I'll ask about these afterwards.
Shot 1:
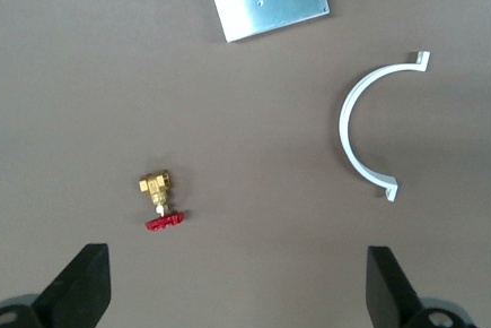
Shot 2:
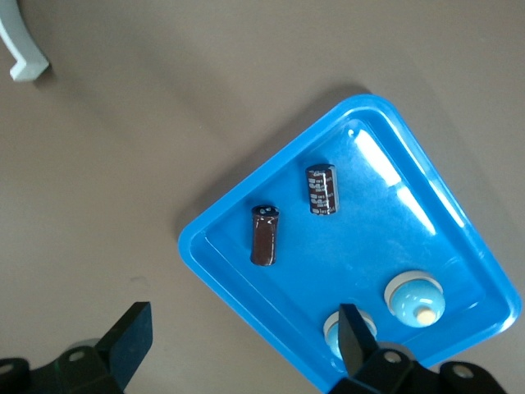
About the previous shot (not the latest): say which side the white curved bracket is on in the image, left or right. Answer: right
